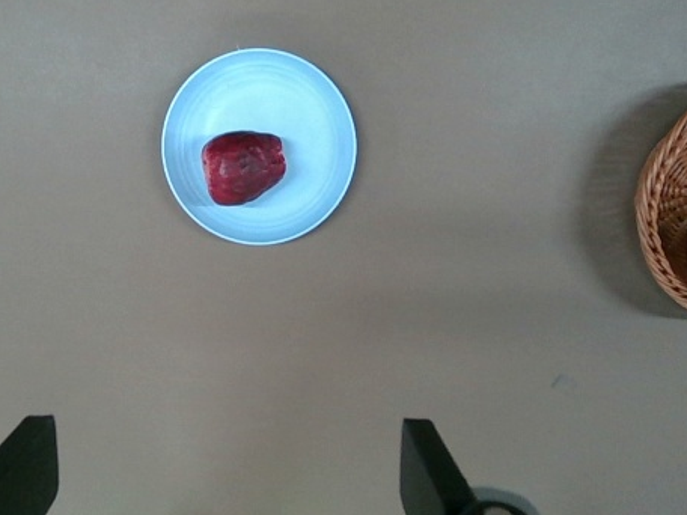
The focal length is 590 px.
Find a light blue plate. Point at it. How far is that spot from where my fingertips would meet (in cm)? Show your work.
Where the fingertips would meet: at (228, 453), depth ≈ 16.4 cm
Light blue plate: at (258, 89), depth ≈ 59.9 cm
Forward = object depth - fingertip depth = 59.9 - 16.4 = 43.5 cm
Right of the fingertips ≈ 0.3 cm
Down from the fingertips ≈ -20.9 cm
Distance = √(forward² + right² + down²) = √(43.5² + 0.3² + (-20.9)²) = 48.3 cm
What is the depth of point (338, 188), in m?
0.601
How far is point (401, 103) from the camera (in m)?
0.601
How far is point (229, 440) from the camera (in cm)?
67.4
